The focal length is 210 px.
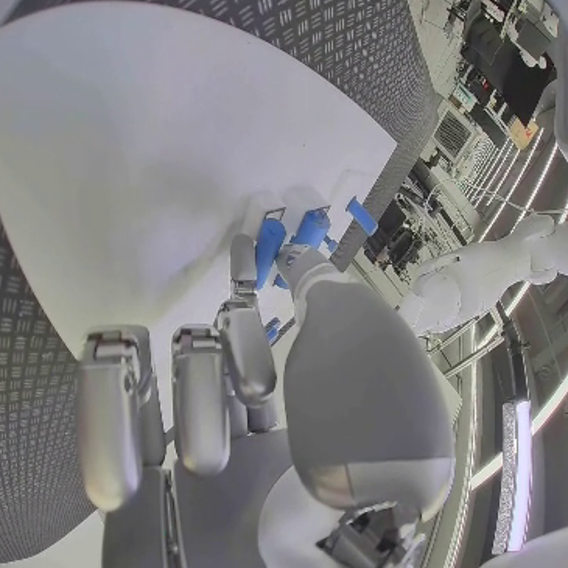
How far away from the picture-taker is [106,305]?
0.082 m

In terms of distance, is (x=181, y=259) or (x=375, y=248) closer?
(x=181, y=259)

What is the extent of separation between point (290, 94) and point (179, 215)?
0.244 feet

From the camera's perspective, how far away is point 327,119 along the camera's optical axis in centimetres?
12.8

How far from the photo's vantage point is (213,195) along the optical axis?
0.100 metres

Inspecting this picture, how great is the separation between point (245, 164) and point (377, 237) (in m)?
1.871

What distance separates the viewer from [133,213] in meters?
0.071

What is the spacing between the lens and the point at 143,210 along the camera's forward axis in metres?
0.074

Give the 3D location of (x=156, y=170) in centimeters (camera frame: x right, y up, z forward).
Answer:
(-4.9, 3.6, 6.9)

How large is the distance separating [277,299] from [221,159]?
0.226 m

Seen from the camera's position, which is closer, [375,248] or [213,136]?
[213,136]

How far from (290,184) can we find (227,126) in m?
0.068

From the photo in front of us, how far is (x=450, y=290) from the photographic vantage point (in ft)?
0.989

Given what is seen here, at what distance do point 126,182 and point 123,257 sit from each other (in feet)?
0.096

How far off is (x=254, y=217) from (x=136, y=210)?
6.9 centimetres

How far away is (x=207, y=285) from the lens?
0.143 meters

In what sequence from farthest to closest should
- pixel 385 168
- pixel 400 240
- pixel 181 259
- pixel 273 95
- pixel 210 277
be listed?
pixel 400 240, pixel 385 168, pixel 210 277, pixel 181 259, pixel 273 95

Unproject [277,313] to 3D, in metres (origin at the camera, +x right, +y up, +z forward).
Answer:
(-0.011, -0.041, 0.365)

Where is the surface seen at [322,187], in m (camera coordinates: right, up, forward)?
(0.035, 0.071, 0.184)

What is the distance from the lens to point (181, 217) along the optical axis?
0.092m

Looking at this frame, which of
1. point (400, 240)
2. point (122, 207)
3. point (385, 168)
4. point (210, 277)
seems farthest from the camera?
point (400, 240)

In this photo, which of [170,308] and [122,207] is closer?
[122,207]

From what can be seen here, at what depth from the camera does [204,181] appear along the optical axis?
9.0cm
